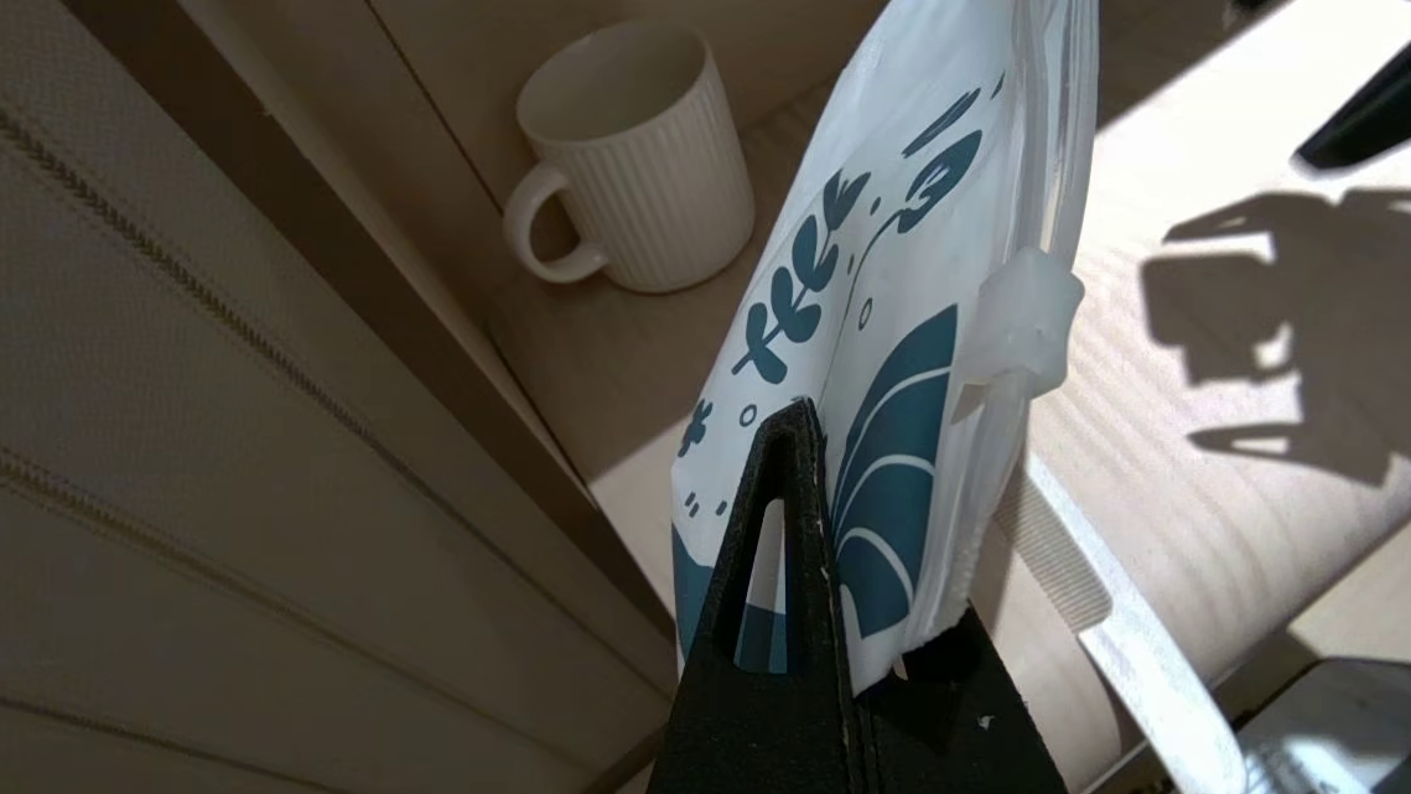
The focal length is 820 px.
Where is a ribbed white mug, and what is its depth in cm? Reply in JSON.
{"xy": [648, 167], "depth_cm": 35.6}
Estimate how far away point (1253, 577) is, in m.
0.276
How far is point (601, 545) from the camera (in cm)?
39.8
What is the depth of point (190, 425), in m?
0.452
